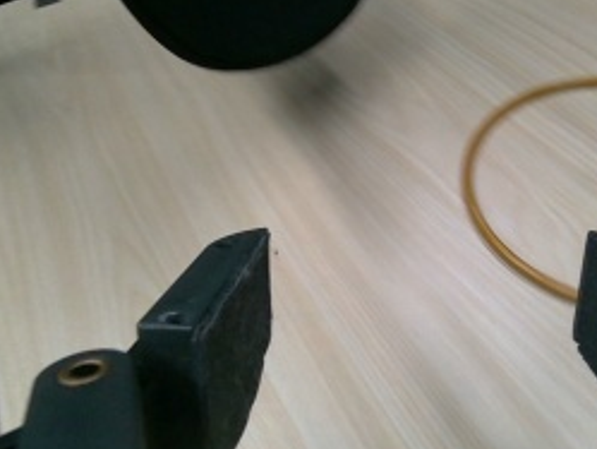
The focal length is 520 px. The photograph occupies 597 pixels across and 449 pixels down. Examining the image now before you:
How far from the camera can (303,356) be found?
225 millimetres

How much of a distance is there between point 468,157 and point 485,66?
0.282ft

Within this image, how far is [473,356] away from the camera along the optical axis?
0.206 metres

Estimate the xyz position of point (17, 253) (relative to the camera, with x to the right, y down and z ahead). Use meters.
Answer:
(-0.150, 0.016, 0.305)

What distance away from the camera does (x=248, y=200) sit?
0.292 meters

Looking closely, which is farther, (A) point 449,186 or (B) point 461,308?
(A) point 449,186

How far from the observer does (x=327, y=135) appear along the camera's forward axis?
311 mm

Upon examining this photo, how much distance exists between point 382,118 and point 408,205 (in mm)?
72

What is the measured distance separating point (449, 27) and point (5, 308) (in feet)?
1.040

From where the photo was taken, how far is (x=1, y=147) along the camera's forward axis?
1.225 ft

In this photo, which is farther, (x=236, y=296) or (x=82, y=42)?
(x=82, y=42)

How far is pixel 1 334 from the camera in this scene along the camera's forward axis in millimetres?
271

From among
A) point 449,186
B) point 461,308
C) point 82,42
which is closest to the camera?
point 461,308

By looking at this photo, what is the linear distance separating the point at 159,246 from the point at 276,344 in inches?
3.64

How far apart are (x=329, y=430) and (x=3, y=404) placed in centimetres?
14.5

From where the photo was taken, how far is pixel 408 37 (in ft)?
1.177

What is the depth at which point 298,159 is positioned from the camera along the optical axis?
304mm

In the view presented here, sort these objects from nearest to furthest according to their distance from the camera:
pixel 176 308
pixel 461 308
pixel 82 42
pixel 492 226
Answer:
pixel 176 308, pixel 461 308, pixel 492 226, pixel 82 42

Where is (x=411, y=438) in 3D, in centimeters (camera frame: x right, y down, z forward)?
(4.3, 8.1, 19.2)

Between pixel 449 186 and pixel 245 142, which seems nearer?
pixel 449 186

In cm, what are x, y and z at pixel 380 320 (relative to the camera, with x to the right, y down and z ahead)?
(3.6, 4.2, 22.6)

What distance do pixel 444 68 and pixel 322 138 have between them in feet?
0.312

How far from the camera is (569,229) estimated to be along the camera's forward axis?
23.1 centimetres
